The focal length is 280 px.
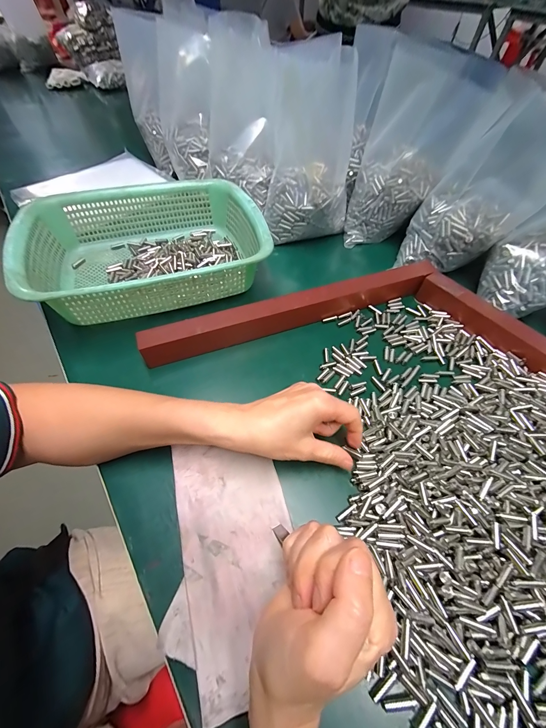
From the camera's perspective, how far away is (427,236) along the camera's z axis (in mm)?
404

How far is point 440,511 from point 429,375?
149 mm

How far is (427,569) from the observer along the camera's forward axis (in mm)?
215

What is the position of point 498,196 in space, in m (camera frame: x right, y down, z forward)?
(0.313, -0.232, 0.390)

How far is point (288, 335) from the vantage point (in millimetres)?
367

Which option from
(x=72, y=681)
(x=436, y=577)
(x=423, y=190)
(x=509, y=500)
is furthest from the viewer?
(x=423, y=190)

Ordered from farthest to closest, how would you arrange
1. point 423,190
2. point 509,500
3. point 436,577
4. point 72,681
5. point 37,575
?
point 423,190 → point 37,575 → point 72,681 → point 509,500 → point 436,577

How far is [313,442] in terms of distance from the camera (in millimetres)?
239

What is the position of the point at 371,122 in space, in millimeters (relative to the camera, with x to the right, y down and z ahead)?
(151, -372, 432)

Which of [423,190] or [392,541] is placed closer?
[392,541]

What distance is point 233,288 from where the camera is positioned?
0.382 m

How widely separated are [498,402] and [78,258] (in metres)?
0.581

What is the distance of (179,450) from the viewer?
10.77 inches

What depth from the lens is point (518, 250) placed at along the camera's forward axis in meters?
0.348

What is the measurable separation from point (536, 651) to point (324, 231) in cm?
51.0

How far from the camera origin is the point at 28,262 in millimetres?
330

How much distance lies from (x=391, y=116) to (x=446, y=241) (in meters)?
0.190

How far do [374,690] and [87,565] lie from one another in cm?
35.2

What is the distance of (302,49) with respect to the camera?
383 mm

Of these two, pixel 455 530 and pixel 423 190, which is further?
pixel 423 190

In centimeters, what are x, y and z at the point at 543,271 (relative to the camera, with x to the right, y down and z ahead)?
(31.9, -10.9, 33.2)

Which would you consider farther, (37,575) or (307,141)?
(307,141)

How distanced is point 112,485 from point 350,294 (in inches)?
13.26
